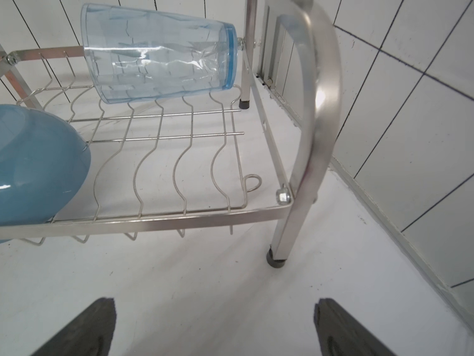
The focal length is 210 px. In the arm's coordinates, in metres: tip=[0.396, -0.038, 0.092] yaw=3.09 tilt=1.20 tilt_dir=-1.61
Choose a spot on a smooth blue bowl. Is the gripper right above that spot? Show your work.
Smooth blue bowl: at (7, 158)
Spot straight below the gripper: (221, 340)
Offset right in the image ≈ -0.139 m
Offset up in the image ≈ 0.078 m
Image right, in the arm's axes = (cos(yaw), sin(yaw)) = (cos(3.09), sin(3.09)) = (-0.999, 0.052)
Image up, in the arm's axes = (-sin(yaw), cos(yaw)) = (-0.052, -0.999)
Move = offset right × image right + offset up × image up = -0.139 × (-0.999, 0.052) + 0.078 × (-0.052, -0.999) = (0.135, -0.085) m
Target = tip + move = (0.396, -0.038) + (0.135, -0.085) = (0.531, -0.123) m
Distance to move = √(0.135² + (-0.085)²) = 0.160 m
Lined up (within 0.02 m)? 0.160 ≥ 0.02, so no
